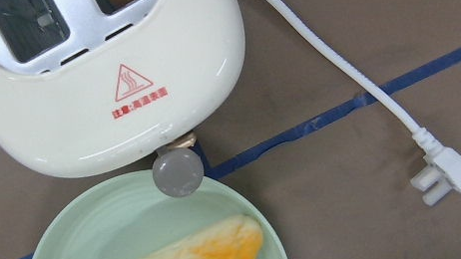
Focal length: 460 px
How far does the camera sit from the plug?
A) 0.20 metres
B) 1.05 metres
C) 0.61 metres
D) 0.35 metres
D
Would you say the grey knob is wider than 0.04 metres?
A) Yes
B) No
B
For this photo, is the green plate or the grey knob closer to the camera?
A) the green plate
B) the grey knob
B
